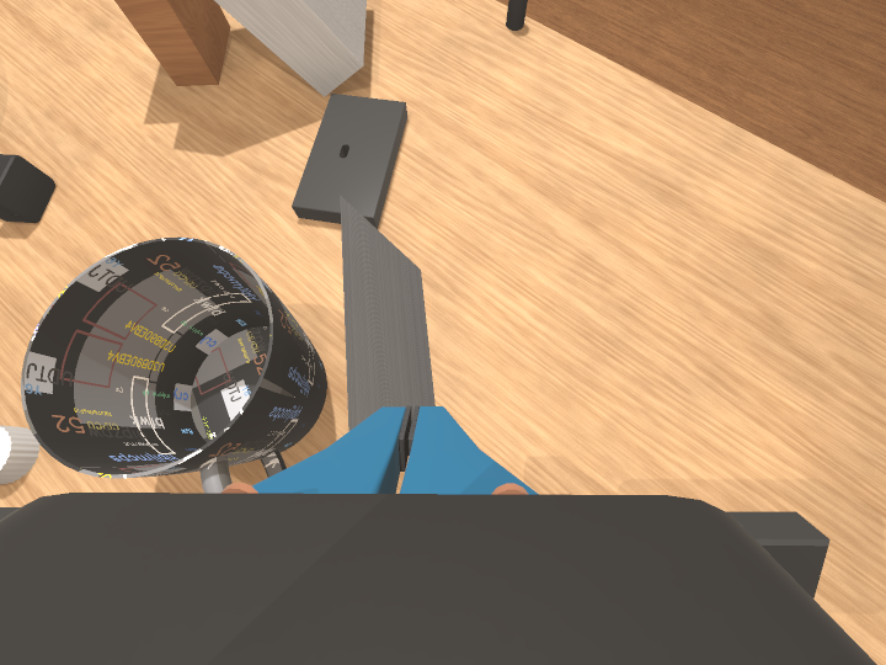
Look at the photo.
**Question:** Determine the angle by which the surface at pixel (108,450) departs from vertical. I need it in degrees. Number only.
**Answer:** 3

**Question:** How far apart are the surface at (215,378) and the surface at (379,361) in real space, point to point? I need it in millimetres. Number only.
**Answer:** 121

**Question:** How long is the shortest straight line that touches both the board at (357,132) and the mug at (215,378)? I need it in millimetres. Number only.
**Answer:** 83

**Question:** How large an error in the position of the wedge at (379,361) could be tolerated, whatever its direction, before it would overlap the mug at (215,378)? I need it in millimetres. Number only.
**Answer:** 25

